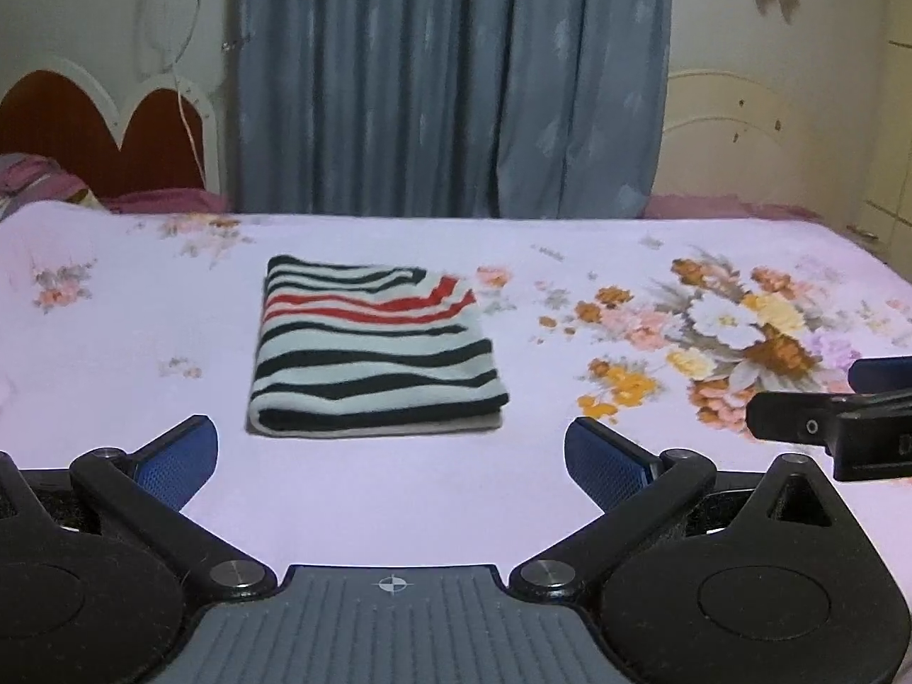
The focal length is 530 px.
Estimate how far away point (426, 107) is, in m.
1.786
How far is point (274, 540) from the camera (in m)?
0.329
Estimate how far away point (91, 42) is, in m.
1.591
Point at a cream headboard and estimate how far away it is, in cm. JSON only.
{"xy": [733, 137], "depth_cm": 194.0}
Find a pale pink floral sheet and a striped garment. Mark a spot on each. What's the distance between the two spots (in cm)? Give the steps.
Pale pink floral sheet: pixel (80, 329), depth: about 53.5 cm
Striped garment: pixel (363, 352), depth: about 48.7 cm
Difference in the image plane: about 33.4 cm
Depth difference = 53.5 - 48.7 = 4.8 cm
Distance = sqrt(difference in the image plane^2 + depth difference^2) = sqrt(33.4^2 + 4.8^2) = 33.7 cm
